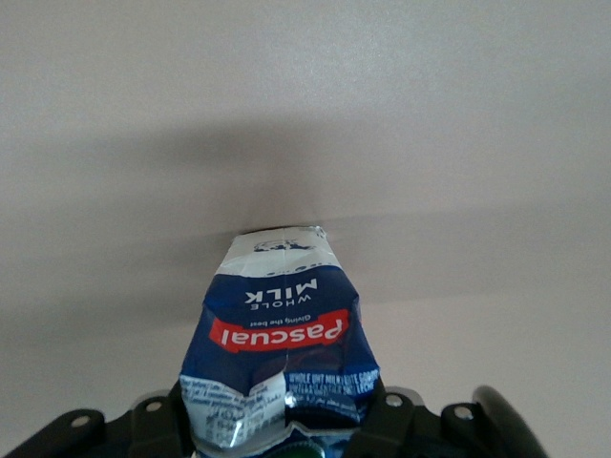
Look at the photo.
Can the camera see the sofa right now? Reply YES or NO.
NO.

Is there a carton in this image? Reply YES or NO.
YES.

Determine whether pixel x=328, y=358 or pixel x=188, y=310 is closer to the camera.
pixel x=328, y=358

